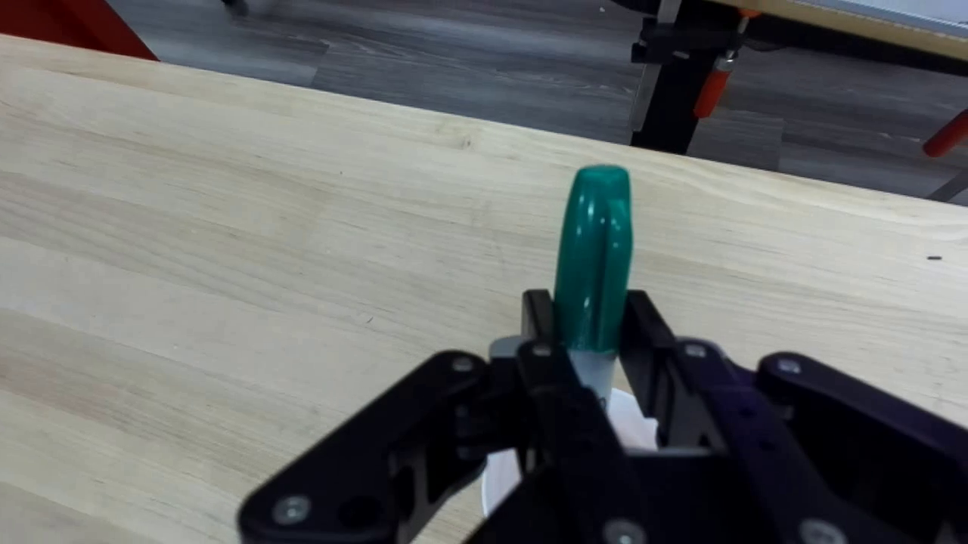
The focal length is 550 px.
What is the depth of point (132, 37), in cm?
121.7
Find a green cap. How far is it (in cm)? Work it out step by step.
Position in the image: (596, 231)
Endpoints: (581, 349), (607, 165)
Size in the image = √((607 − 581)² + (349 − 165)²) = 186 px
Physical size ≈ 5.2 cm
Distance from the camera = focal length × physical size ÷ size in the image = 550 × 5.2 ÷ 186 = 15.4 cm
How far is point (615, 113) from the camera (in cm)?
135.7
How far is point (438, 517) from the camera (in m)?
0.267
